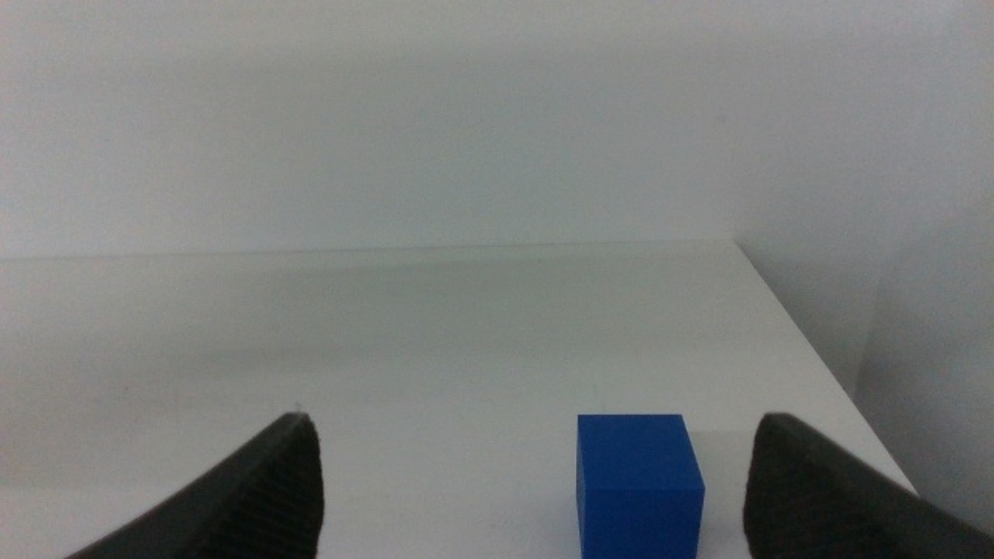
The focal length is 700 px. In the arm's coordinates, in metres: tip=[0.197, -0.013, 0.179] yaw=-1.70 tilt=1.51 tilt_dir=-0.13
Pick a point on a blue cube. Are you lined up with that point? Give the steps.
Blue cube: at (637, 483)
Spot straight below the gripper: below the picture
Error right in the picture ≈ 0.048 m
Error up in the picture ≈ 0.142 m
Picture right, in the arm's axes = (cos(yaw), sin(yaw)) = (cos(-1.70), sin(-1.70)) = (-0.129, -0.992)
Picture up, in the arm's axes = (-sin(yaw), cos(yaw)) = (0.992, -0.129)
Move = error right · picture right + error up · picture up = 0.048 · (-0.129, -0.992) + 0.142 · (0.992, -0.129) = (0.135, -0.066) m
New position = tip + move = (0.197, -0.013) + (0.135, -0.066) = (0.332, -0.079) m
Length of the move = √(0.135² + (-0.066)²) = 0.150 m
Lined up (within 0.02 m)? 0.150 ≥ 0.02, so no
